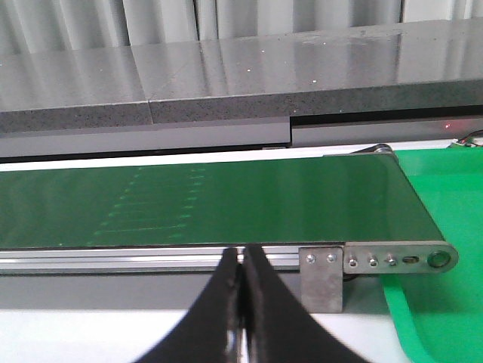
need width of the end bracket at pixel (322, 278)
A) 3.3 centimeters
B) 1.6 centimeters
C) 6.6 centimeters
D) 0.8 centimeters
A
Estimate the camera's range to the green tray at pixel (438, 317).
A) 16.0 centimeters
B) 4.6 centimeters
C) 30.0 centimeters
D) 8.6 centimeters
C
Please estimate how far the green tray at pixel (438, 317) lies from the end bracket at pixel (322, 278).
A) 6.9 centimeters
B) 9.7 centimeters
C) 4.9 centimeters
D) 3.5 centimeters
B
How far does the camera sit from the end bracket at pixel (322, 278)?
A) 30.1 centimeters
B) 100.2 centimeters
C) 54.9 centimeters
D) 183.0 centimeters
A
